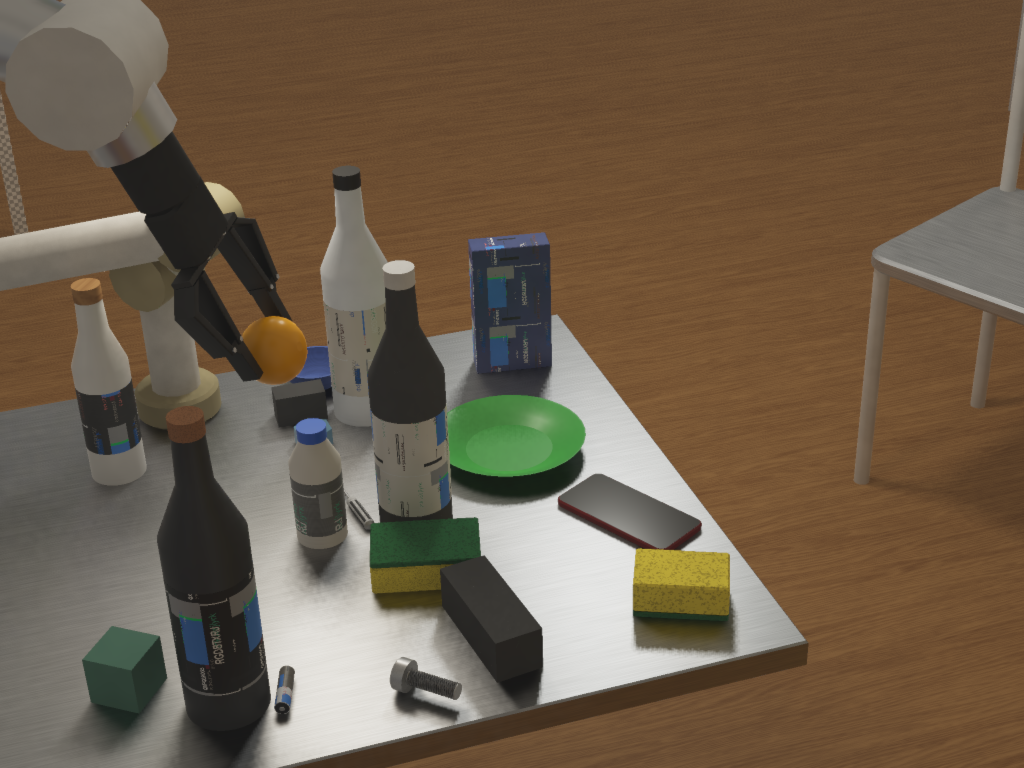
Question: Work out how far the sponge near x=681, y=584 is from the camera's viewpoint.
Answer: 1.49 m

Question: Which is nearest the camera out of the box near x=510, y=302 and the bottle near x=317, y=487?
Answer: the bottle

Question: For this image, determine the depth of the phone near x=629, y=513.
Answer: 1.64 m

